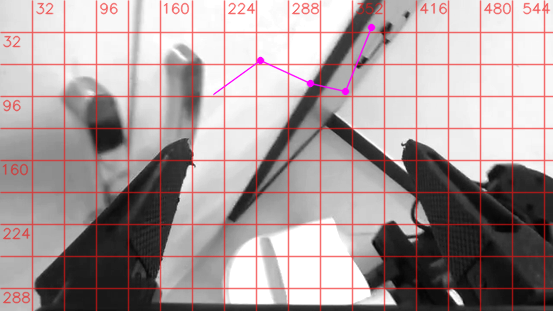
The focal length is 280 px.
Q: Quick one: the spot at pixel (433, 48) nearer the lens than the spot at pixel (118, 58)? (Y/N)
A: N
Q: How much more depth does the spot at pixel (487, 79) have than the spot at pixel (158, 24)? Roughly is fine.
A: 98 cm
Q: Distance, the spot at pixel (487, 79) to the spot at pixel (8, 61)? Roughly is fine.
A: 142 cm
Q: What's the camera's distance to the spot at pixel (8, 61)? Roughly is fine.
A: 8 cm
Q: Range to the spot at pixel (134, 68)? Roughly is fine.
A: 13 cm
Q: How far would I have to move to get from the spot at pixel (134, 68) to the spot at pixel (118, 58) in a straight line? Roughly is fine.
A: 1 cm
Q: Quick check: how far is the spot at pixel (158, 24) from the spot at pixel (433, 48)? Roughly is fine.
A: 129 cm
